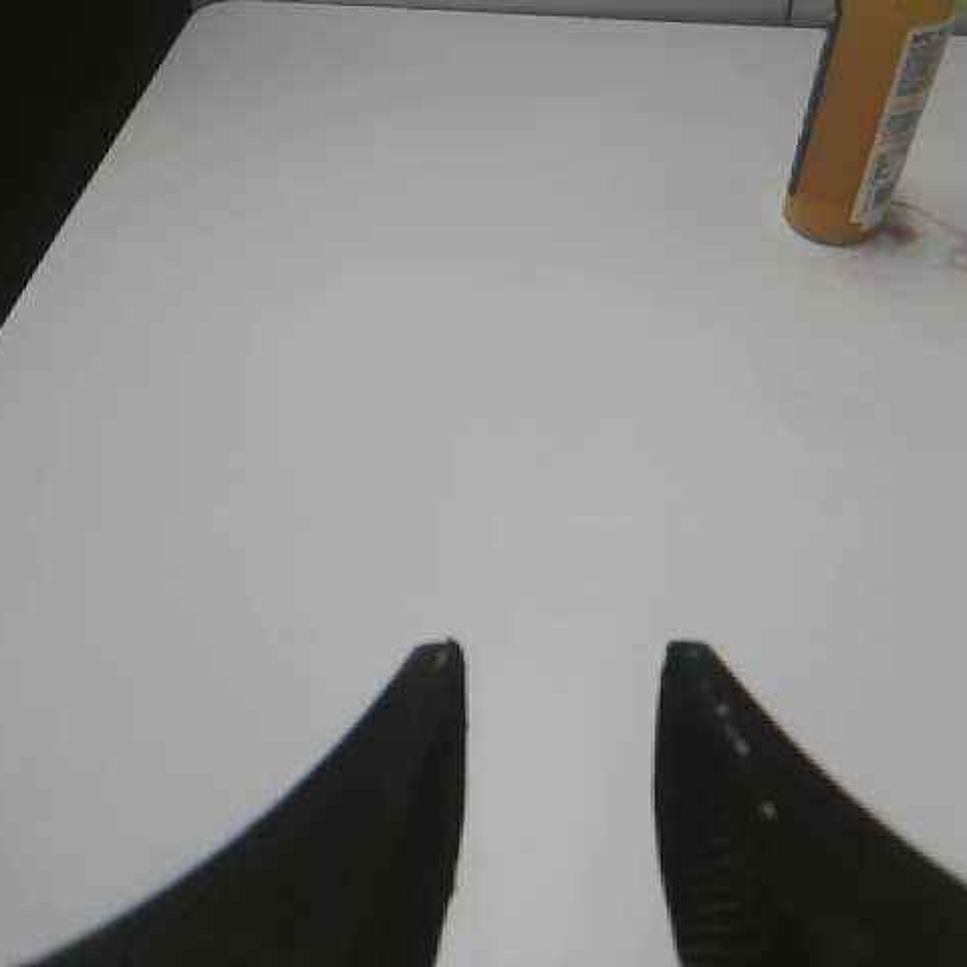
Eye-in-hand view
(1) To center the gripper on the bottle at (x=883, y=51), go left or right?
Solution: Right
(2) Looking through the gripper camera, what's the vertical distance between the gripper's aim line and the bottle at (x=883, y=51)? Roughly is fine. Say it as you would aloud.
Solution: Up eight centimetres
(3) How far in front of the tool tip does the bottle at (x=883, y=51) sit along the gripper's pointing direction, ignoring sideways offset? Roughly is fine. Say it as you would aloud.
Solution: Thirty-six centimetres
